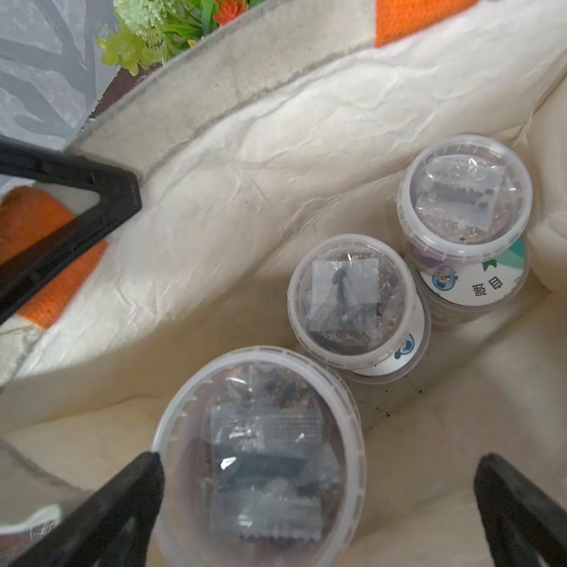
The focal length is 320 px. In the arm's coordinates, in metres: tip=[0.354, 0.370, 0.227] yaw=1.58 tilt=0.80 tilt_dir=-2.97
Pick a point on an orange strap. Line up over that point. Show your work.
Orange strap: pixel (28, 217)
Where the gripper would land: (320, 464)
Gap right in the picture: about -0.097 m
Gap up in the picture: about 0.073 m
Picture right, in the arm's axes = (cos(yaw), sin(yaw)) = (cos(1.58), sin(1.58)) = (-0.009, 1.000)
Picture up, in the arm's axes = (-sin(yaw), cos(yaw)) = (-1.000, -0.009)
Move = gap right * picture right + gap up * picture up = -0.097 * (-0.009, 1.000) + 0.073 * (-1.000, -0.009) = (-0.072, -0.098) m
New position = tip + move = (0.354, 0.370) + (-0.072, -0.098) = (0.282, 0.272) m
Distance to move = sqrt((-0.072)^2 + (-0.098)^2) = 0.122 m
Lined up before moving (within 0.02 m)? 0.122 >= 0.02, so no
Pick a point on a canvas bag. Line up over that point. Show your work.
Canvas bag: pixel (330, 113)
Where the gripper would land: (320, 464)
Gap right in the picture: about 0.004 m
Gap up in the picture: about 0.132 m
Picture right, in the arm's axes = (cos(yaw), sin(yaw)) = (cos(1.58), sin(1.58)) = (-0.009, 1.000)
Picture up, in the arm's axes = (-sin(yaw), cos(yaw)) = (-1.000, -0.009)
Move = gap right * picture right + gap up * picture up = 0.004 * (-0.009, 1.000) + 0.132 * (-1.000, -0.009) = (-0.132, 0.003) m
New position = tip + move = (0.354, 0.370) + (-0.132, 0.003) = (0.222, 0.373) m
Distance to move = sqrt((-0.132)^2 + 0.003^2) = 0.132 m
Lined up before moving (within 0.02 m)? 0.132 >= 0.02, so no
